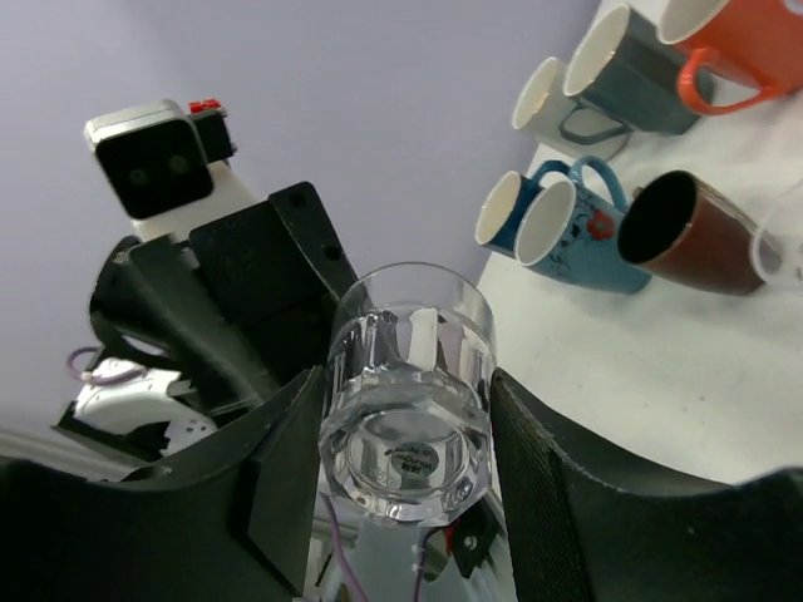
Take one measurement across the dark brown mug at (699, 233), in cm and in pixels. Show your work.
True size ≈ 6.1 cm
Edges: (678, 283), (718, 192)
Size in the image = √((718 - 678)² + (283 - 192)²) = 99 px
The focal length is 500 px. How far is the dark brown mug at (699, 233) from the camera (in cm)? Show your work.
Distance from the camera = focal length · true size / size in the image = 500 · 6.1 / 99 = 30.8 cm
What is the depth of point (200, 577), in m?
0.06
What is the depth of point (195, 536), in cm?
6.1
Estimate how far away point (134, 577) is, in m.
0.05
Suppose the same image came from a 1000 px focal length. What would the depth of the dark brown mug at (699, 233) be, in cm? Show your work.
Distance from the camera = focal length · true size / size in the image = 1000 · 6.1 / 99 = 61.6 cm
